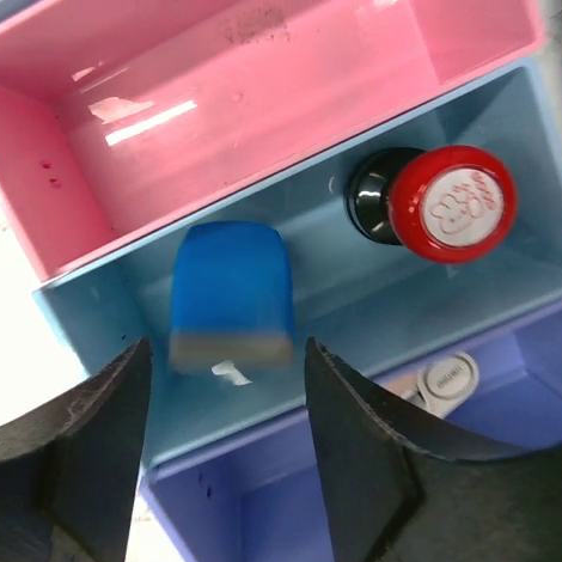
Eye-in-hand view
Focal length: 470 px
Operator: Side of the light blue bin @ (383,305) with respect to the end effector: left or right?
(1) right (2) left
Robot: (1) right
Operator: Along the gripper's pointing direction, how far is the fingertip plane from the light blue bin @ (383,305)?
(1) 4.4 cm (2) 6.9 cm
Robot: (1) 4.4 cm
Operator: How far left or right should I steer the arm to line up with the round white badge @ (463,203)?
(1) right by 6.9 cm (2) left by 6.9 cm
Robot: (1) right by 6.9 cm
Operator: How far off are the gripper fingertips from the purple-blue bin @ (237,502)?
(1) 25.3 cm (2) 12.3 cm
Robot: (2) 12.3 cm
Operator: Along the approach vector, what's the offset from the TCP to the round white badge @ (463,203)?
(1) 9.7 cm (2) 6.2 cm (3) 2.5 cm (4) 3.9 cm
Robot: (3) 2.5 cm
